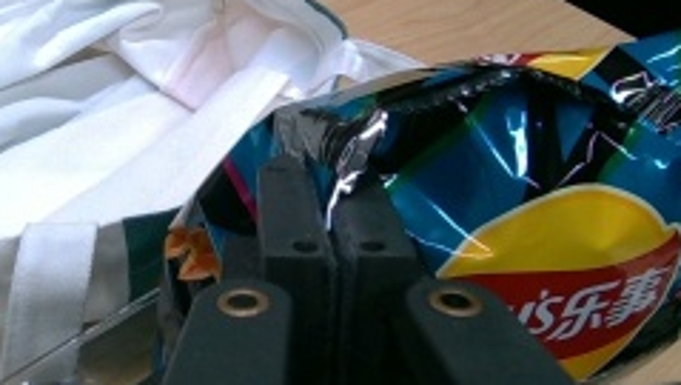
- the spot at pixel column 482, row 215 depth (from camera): 12.3 centimeters
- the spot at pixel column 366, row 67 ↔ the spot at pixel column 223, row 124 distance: 7.5 centimeters
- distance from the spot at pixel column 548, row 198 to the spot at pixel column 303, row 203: 5.5 centimeters
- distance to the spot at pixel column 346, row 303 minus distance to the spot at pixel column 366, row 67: -22.1 centimeters
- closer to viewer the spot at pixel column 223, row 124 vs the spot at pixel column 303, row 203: the spot at pixel column 303, row 203
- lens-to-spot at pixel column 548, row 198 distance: 12.5 centimeters
